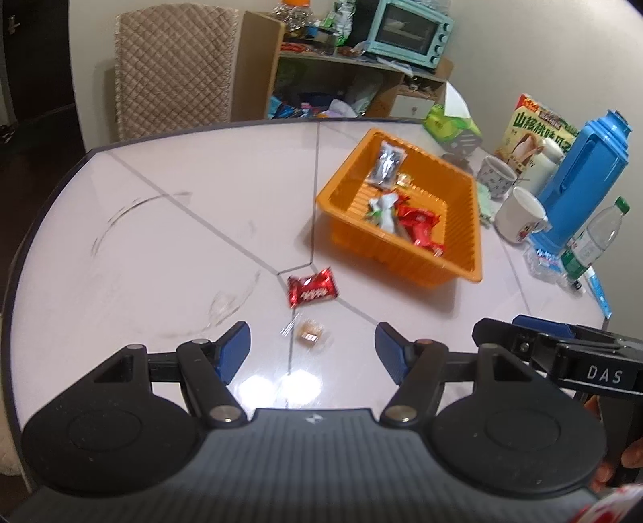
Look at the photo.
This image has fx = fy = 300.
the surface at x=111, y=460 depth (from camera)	4 centimeters
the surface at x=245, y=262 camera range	34 centimeters
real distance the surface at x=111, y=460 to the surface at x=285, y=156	50 centimeters
